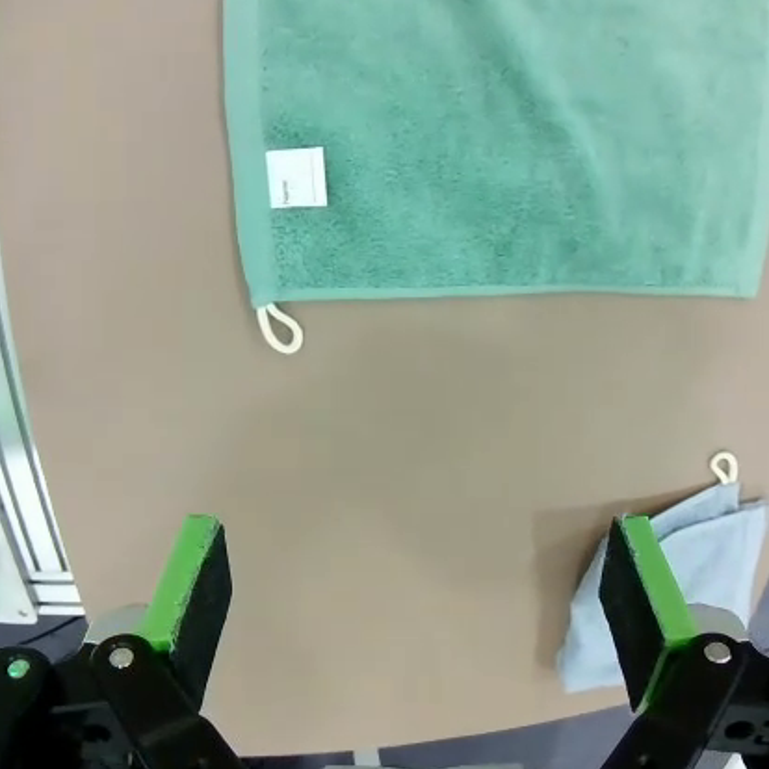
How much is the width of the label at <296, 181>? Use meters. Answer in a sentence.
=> The breadth of the label at <296, 181> is about 0.030 meters.
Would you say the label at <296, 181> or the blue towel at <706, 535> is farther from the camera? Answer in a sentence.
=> Between the label at <296, 181> and the blue towel at <706, 535>, the object deeper in the scene is the blue towel.
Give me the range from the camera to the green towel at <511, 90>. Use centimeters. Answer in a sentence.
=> The green towel at <511, 90> appears at a camera distance of 34.3 centimeters.
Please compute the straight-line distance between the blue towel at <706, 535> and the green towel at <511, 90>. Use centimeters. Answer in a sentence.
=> Going straight from the blue towel at <706, 535> to the green towel at <511, 90> covers 37.0 centimeters.
